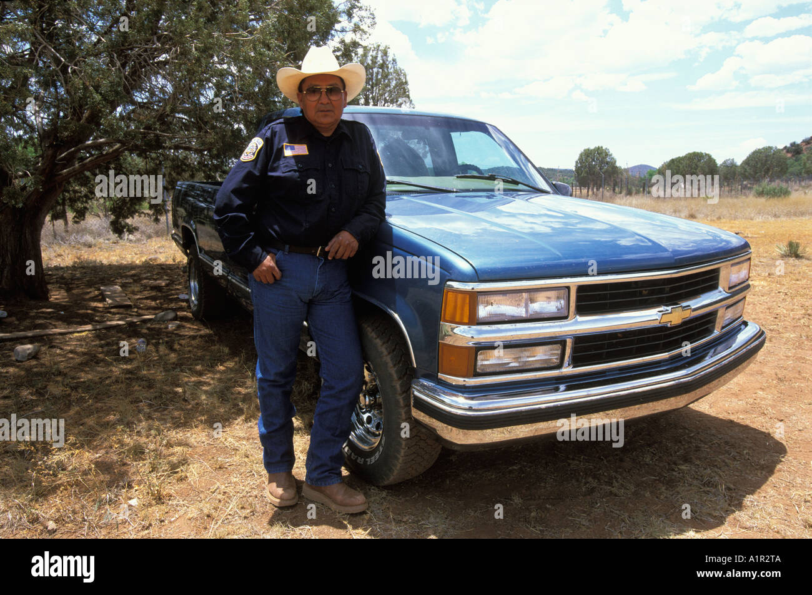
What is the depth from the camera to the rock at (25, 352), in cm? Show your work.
Opposite edges: (13, 352), (39, 349)
Actual size parallel to the image plane ≈ 22.4 cm
Apparent size = √((39 − 13)² + (352 − 349)²) = 26 px
Focal length ≈ 560 px
Depth = focal length × actual size ÷ apparent size = 560 × 22.4 ÷ 26 = 482.5 cm
